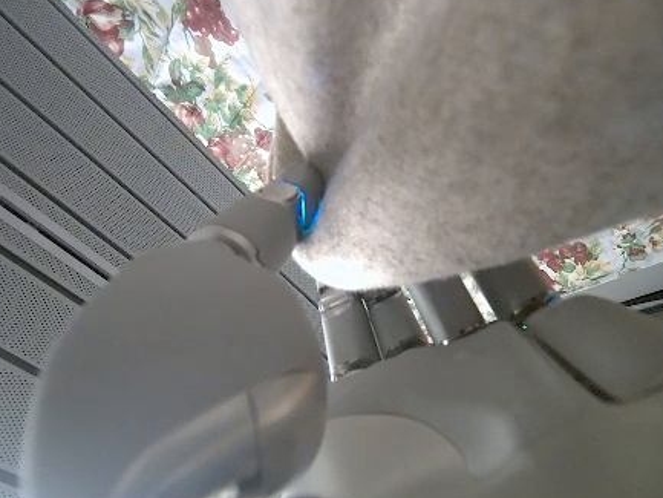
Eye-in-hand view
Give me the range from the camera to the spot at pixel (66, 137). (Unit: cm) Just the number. 126.3
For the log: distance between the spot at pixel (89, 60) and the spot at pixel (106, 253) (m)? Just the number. 0.714
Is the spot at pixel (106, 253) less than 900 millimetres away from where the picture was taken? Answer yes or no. No.
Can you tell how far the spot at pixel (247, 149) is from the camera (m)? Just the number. 0.702
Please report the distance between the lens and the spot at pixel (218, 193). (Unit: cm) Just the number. 161.6
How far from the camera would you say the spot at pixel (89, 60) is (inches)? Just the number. 55.6
